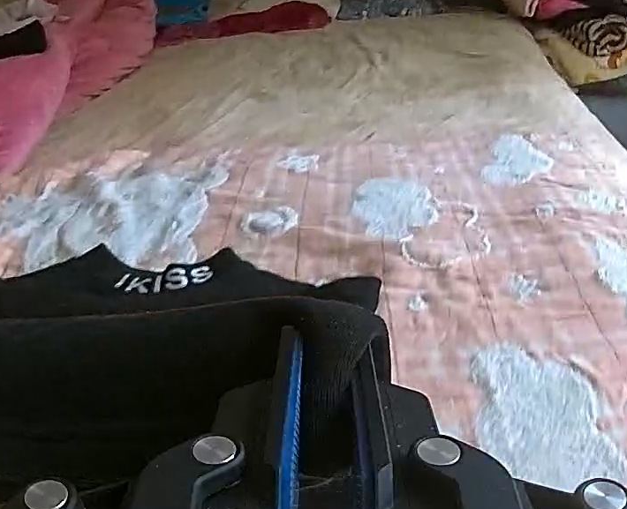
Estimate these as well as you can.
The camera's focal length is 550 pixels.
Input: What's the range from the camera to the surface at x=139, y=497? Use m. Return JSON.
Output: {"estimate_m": 0.069}
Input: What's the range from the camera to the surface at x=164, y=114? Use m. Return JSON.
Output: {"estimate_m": 1.001}
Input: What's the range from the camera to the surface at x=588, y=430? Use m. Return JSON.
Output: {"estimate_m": 0.293}
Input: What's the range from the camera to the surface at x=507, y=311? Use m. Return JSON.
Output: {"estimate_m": 0.404}
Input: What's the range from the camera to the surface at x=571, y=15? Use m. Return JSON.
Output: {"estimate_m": 1.339}
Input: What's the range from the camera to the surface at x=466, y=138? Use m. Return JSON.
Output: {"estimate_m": 0.735}
